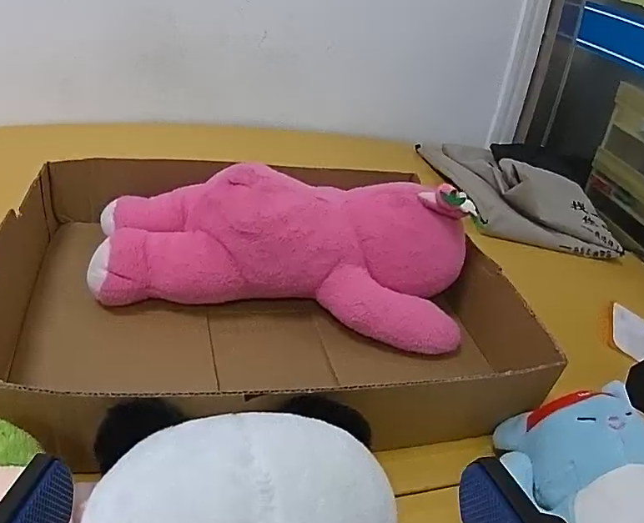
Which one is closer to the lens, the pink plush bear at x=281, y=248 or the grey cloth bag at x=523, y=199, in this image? pink plush bear
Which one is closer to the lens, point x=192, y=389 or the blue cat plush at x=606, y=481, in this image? blue cat plush at x=606, y=481
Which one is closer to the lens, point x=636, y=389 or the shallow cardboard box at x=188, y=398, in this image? point x=636, y=389
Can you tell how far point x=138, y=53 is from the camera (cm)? 82.3
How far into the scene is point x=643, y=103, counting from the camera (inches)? 34.1
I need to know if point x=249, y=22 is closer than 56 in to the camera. yes
